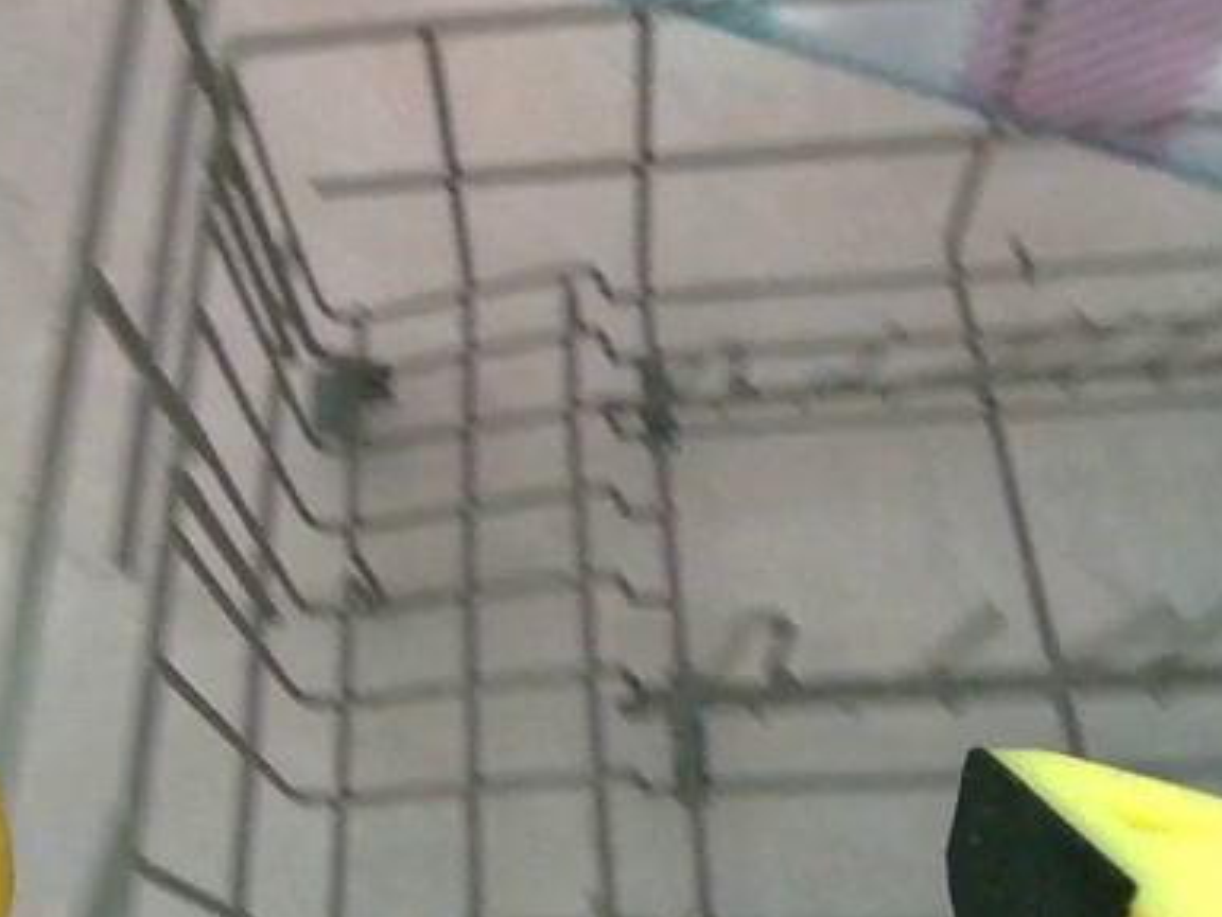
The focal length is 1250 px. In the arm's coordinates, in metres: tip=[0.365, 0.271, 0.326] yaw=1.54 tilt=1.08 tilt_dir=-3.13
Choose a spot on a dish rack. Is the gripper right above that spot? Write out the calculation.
Dish rack: pixel (606, 574)
Spot straight below the gripper: below the image
Error right in the image ≈ 0.020 m
Error up in the image ≈ 0.158 m
Image right, in the arm's axes = (cos(yaw), sin(yaw)) = (cos(1.54), sin(1.54)) = (0.031, 1.000)
Image up, in the arm's axes = (-sin(yaw), cos(yaw)) = (-1.000, 0.031)
Move = error right · image right + error up · image up = 0.020 · (0.031, 1.000) + 0.158 · (-1.000, 0.031) = (-0.157, 0.025) m
Goal = tip + move = (0.365, 0.271) + (-0.157, 0.025) = (0.208, 0.296) m
Length of the move = √((-0.157)² + 0.025²) = 0.159 m
Lined up (within 0.02 m)? 0.159 ≥ 0.02, so no
